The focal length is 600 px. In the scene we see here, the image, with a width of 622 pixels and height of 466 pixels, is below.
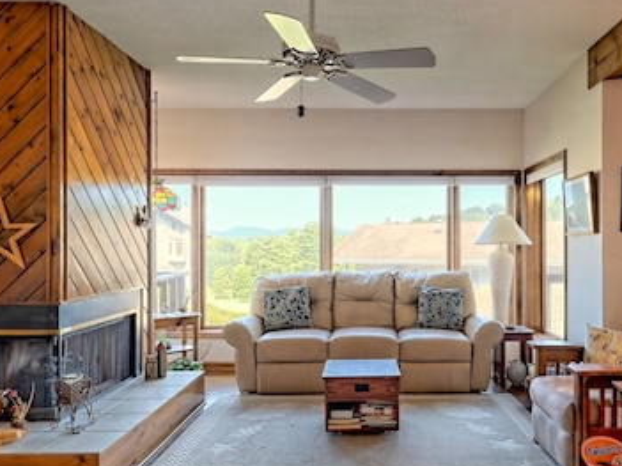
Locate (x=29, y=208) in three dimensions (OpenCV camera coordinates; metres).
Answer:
(-1.61, -0.14, 3.71)

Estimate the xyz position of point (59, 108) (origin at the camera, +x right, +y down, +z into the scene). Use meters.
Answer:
(-1.45, -0.73, 3.72)

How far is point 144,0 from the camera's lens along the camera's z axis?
3.57m

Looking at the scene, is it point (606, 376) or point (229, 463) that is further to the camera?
point (229, 463)

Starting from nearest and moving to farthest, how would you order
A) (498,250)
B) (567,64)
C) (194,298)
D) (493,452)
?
(493,452) < (567,64) < (498,250) < (194,298)

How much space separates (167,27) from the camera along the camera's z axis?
4.00 meters

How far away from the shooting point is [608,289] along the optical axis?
3.92 meters

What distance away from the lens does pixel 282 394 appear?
5027 mm

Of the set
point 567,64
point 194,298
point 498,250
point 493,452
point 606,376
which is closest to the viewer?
point 606,376

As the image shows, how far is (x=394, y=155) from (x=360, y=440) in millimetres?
3307

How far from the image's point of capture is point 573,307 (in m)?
4.53

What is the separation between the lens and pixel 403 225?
632 cm

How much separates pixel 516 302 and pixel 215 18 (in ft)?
13.6

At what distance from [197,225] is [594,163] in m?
4.03

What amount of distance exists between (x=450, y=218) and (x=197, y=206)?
2673 millimetres

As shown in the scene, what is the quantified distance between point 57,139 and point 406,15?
2182mm

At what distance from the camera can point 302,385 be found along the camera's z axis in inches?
197

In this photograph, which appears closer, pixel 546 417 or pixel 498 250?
pixel 546 417

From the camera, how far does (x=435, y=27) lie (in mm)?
3779

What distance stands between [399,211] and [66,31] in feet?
11.9

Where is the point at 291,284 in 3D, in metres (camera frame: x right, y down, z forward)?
(-0.17, 0.49, 5.75)

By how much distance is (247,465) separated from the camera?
3.44 meters

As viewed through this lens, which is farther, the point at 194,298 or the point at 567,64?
the point at 194,298
